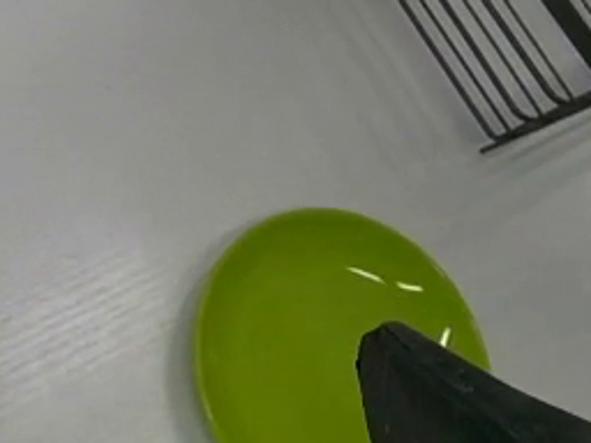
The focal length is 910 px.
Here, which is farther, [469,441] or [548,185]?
[548,185]

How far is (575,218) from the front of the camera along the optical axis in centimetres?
53.6

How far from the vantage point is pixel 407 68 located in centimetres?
51.7

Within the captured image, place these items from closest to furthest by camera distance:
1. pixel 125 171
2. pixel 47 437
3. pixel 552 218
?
pixel 47 437, pixel 125 171, pixel 552 218

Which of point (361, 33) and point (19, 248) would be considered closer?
point (19, 248)

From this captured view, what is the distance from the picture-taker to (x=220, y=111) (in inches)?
17.51

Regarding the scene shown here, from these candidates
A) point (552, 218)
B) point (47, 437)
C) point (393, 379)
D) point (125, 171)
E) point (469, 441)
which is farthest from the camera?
point (552, 218)

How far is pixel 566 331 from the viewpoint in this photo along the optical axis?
1.643ft

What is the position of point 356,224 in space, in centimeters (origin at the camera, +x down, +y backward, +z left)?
(0.2, -44.3, -2.8)

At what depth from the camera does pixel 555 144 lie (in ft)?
1.807

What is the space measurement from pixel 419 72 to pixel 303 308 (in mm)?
169

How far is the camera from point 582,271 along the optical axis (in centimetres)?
52.2

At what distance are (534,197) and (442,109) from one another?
7.1 cm

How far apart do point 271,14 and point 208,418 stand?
8.76 inches

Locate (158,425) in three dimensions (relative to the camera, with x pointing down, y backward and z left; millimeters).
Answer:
(85, -372, 57)

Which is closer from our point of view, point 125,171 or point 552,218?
point 125,171

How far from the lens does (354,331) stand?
1.413 ft

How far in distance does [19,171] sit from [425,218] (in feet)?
0.697

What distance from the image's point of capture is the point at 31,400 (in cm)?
35.0

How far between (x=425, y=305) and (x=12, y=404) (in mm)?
204

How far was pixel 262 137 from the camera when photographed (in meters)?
0.452

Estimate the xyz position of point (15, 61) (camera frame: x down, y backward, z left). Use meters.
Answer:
(-0.074, -0.401, 0.128)
